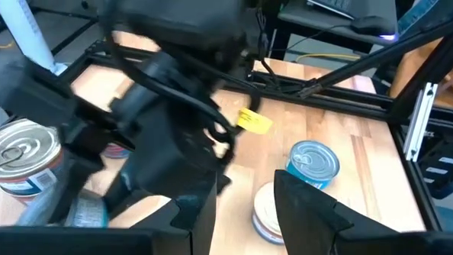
Left/right direction to push the silver-lidded tin located at <19, 159> to the blue tin located at <313, 164>: right.
versus the blue tin located at <313, 164>, the silver-lidded tin located at <19, 159> in camera depth: closer
